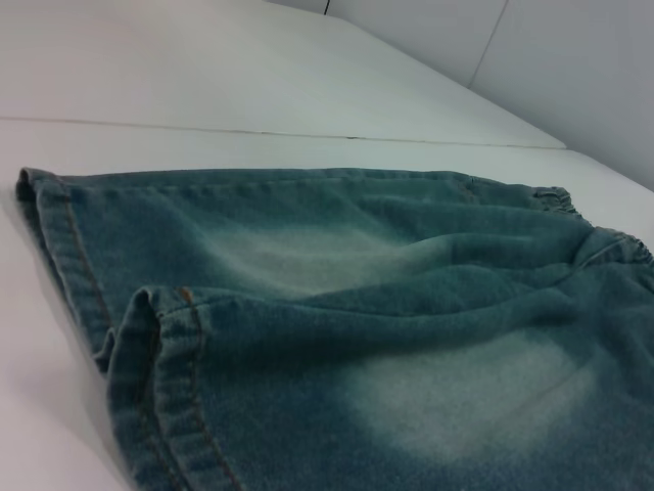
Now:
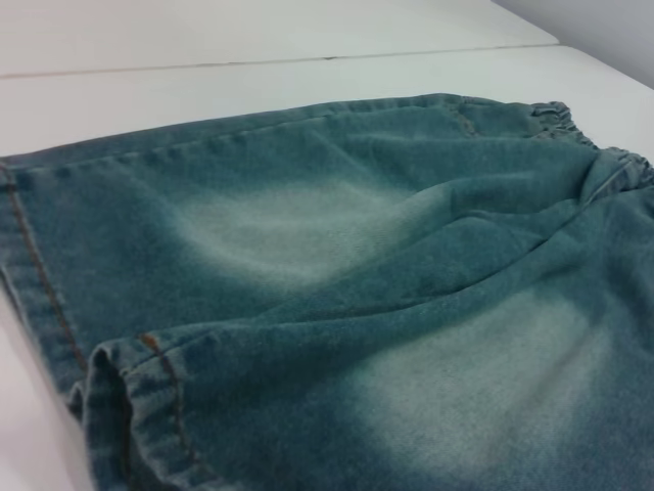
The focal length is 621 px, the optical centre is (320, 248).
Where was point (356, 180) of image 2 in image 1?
[367, 230]
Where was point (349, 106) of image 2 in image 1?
[365, 173]
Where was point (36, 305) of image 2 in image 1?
[79, 287]
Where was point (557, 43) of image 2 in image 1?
[565, 148]
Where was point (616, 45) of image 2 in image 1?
[621, 153]
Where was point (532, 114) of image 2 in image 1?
[534, 195]
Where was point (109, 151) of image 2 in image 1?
[152, 183]
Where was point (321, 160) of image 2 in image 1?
[337, 211]
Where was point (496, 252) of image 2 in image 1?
[490, 292]
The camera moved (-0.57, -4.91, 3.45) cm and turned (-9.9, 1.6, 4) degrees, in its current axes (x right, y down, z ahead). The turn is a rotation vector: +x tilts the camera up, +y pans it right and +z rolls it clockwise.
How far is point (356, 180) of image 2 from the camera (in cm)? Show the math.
Match in image 1: (367, 230)
Lens distortion: small
Corrected for the turn = (367, 230) rotated by (9.9, -1.6, -4) degrees = (345, 118)
Disparity in y = 118 - 180 = -62 px
Pixels from centre = 118 - 248 = -130 px
Depth = (focal length * move down - pixels from centre * move ahead) / disparity = (621 * (-4.91) - (-130) * 3.45) / (-62) = (-3049.11 - (-448.5)) / (-62) = -2600.61 / (-62) = 41.9 cm
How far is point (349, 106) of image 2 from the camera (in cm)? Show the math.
Match in image 1: (365, 173)
Lens distortion: small
Corrected for the turn = (365, 173) rotated by (9.9, -1.6, -4) degrees = (340, 58)
Disparity in y = 58 - 106 = -48 px
Pixels from centre = 58 - 248 = -190 px
Depth = (focal length * move down - pixels from centre * move ahead) / disparity = (621 * (-4.91) - (-190) * 3.45) / (-48) = (-3049.11 - (-655.5)) / (-48) = -2393.61 / (-48) = 49.9 cm
